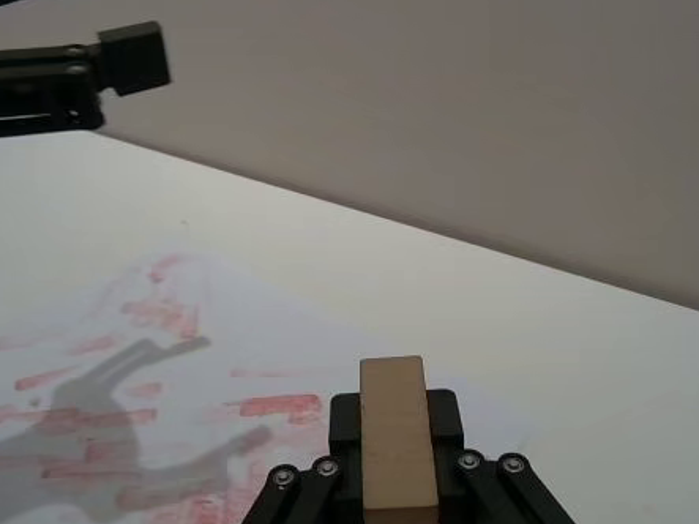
Input: Quick sanity check: the surface at <663, 447> more than 200 millimetres out from the camera? (Y/N)
Output: Y.
Input: Quick sanity check: the surface at <2, 297> more than 800 millimetres out from the camera? (Y/N)
Output: N.
Input: Quick sanity check: the surface at <188, 393> more than 100 millimetres out from the camera? (Y/N)
Output: Y.
Input: Quick sanity check: the surface at <171, 482> more than 120 millimetres out from the camera? (Y/N)
Output: Y.
Input: Quick sanity check: the surface at <190, 463> more than 200 millimetres out from the camera? (Y/N)
Output: Y.
Input: Quick sanity check: the surface at <472, 341> more than 670 millimetres out from the camera? (Y/N)
Output: N.
